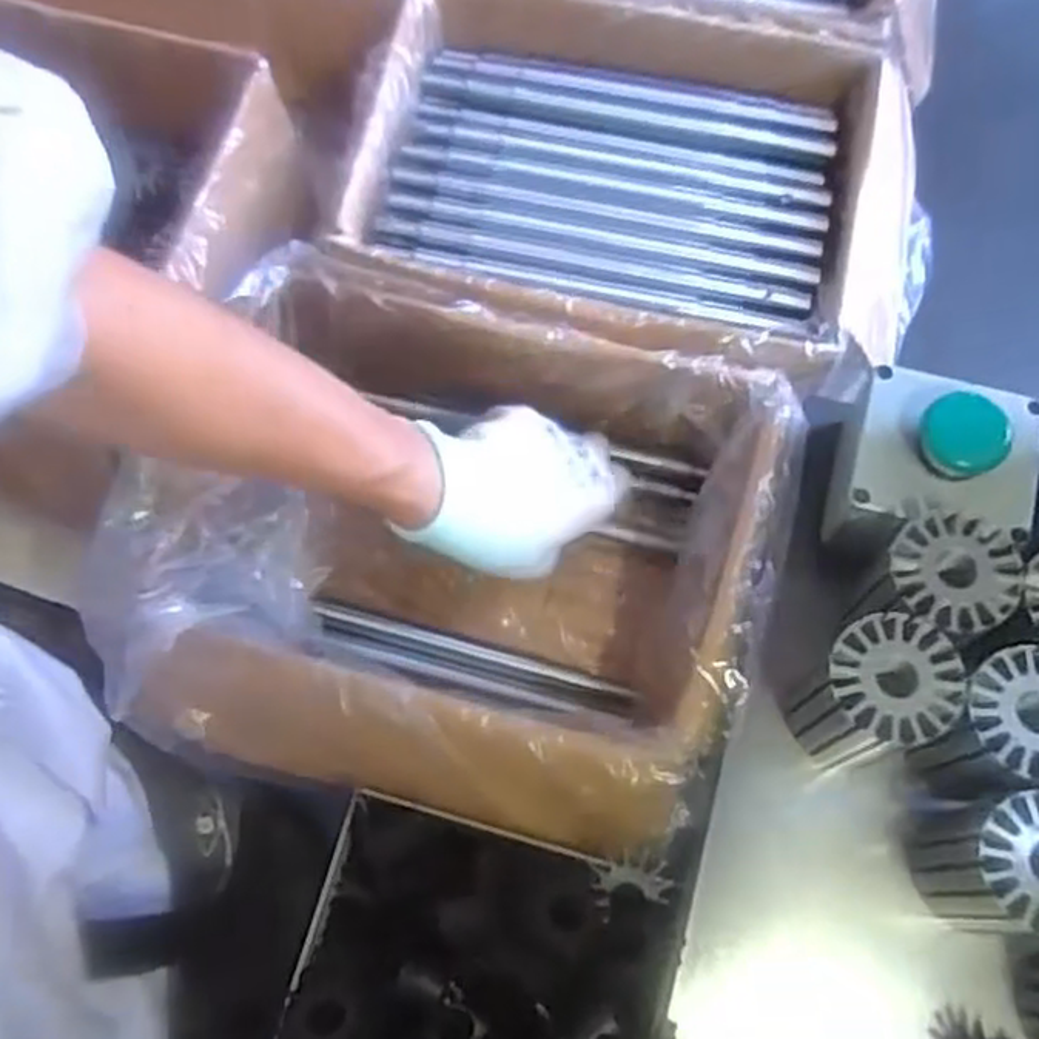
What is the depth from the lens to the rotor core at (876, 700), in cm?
44.8
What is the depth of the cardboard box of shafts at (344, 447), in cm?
55.8
